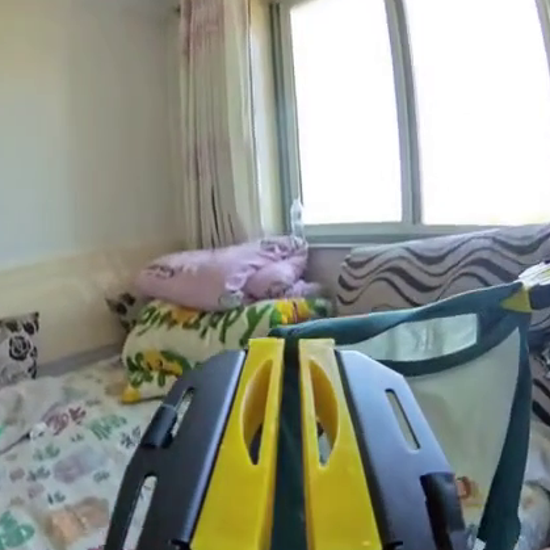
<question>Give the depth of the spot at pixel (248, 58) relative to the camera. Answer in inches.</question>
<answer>I'd estimate 98.6 inches.</answer>
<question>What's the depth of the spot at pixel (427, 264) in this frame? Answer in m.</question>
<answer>It's about 1.565 meters away.</answer>
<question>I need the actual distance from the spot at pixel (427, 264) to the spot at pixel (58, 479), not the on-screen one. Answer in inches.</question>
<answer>That's roughly 69.5 inches.</answer>
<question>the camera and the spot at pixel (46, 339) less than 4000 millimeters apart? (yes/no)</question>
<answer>yes</answer>
